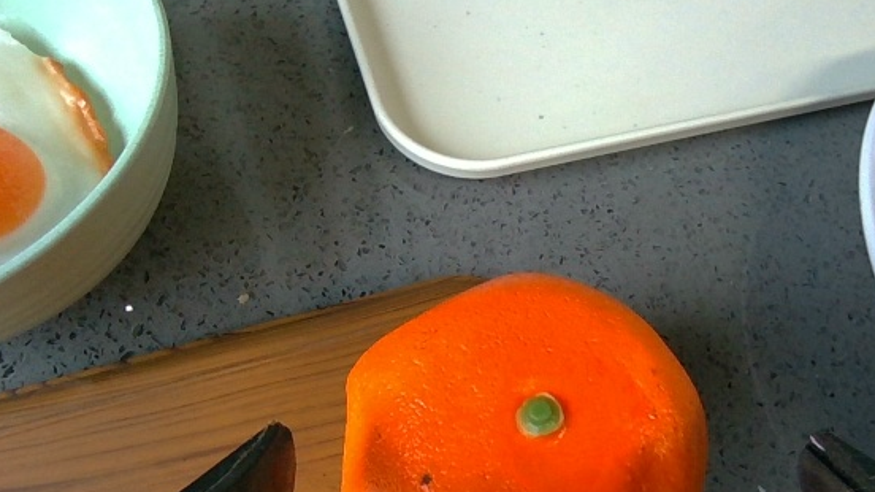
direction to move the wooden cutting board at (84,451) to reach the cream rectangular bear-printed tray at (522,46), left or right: right
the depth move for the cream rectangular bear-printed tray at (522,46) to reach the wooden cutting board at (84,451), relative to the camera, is closer
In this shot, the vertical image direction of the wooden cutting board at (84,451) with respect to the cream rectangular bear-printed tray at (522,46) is down.
